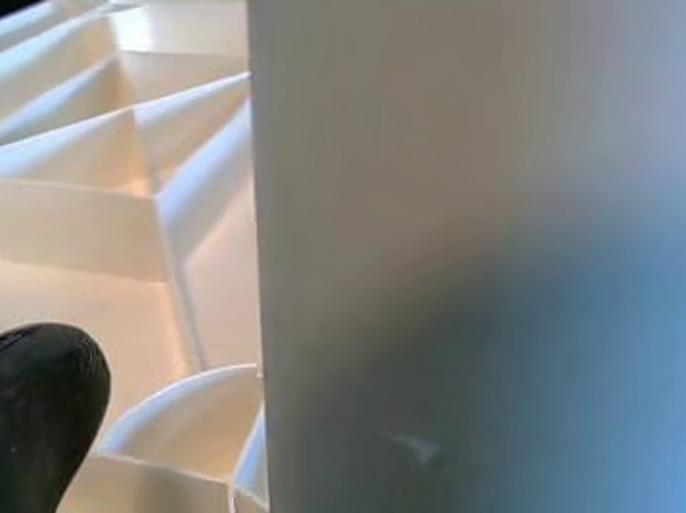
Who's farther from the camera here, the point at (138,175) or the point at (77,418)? I think the point at (138,175).
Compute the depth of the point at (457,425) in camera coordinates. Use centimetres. The point at (457,425) sits about 5.4 cm away.
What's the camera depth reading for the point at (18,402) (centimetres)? The camera is 7.3 cm from the point at (18,402).
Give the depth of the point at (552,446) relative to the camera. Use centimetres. Somewhere near 5.4 cm.
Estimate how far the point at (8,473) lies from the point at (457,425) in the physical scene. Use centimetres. Around 4.2 cm, point to point.
